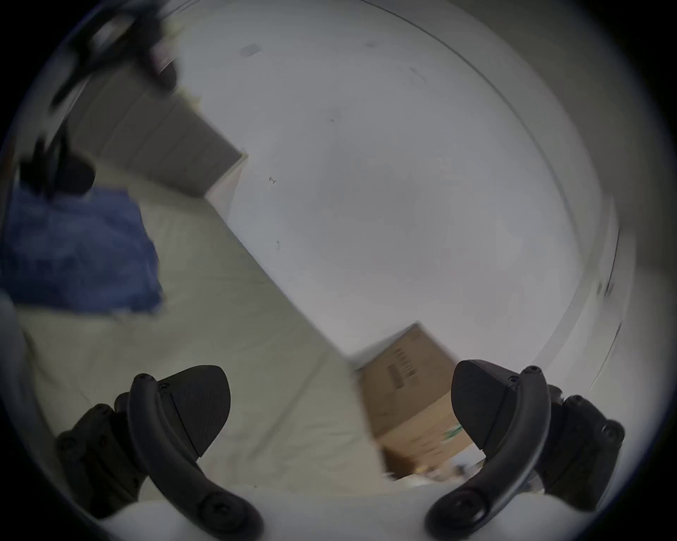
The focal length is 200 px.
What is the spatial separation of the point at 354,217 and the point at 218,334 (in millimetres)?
913

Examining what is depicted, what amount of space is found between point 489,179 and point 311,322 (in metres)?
1.59

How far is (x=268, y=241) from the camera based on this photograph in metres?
1.13

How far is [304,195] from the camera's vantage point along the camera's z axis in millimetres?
1111

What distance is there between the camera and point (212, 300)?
552 millimetres

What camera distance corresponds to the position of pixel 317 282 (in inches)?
45.64

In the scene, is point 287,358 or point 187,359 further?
point 287,358

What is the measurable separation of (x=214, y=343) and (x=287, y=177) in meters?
1.00

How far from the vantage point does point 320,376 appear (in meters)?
0.77

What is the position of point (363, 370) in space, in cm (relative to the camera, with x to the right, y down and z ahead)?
(15.9, 64.3, 118.4)

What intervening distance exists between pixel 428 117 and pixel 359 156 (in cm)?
64.8

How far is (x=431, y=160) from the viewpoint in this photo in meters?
1.08

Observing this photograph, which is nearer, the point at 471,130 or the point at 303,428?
the point at 303,428

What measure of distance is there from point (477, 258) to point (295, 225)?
1.19m

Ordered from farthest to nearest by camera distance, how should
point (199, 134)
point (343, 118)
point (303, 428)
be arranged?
1. point (343, 118)
2. point (199, 134)
3. point (303, 428)

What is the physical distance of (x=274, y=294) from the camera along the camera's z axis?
39.99 inches

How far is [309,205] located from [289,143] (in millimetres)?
444

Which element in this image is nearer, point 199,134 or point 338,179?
point 199,134

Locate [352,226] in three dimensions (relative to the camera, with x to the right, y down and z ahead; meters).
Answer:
(0.079, -0.254, 1.129)

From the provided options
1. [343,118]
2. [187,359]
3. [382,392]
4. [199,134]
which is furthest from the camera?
[343,118]

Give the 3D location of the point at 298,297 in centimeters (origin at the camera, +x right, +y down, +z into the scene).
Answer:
(-23.3, 15.9, 116.5)

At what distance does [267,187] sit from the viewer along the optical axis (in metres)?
1.10

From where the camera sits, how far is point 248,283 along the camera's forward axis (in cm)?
84.9
